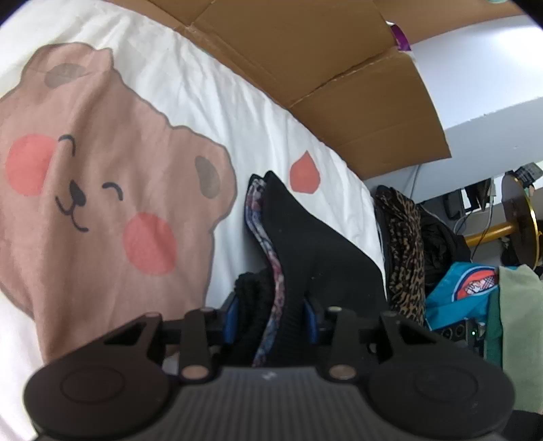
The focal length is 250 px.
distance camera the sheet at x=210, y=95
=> Roughly 8.8 in.
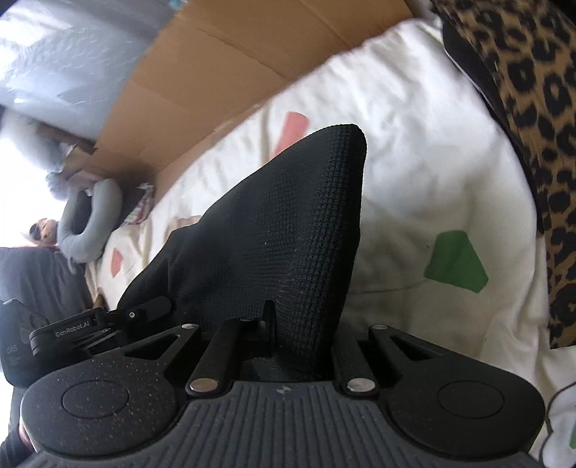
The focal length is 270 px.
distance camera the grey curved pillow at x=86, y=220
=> Roughly 26.6 in.
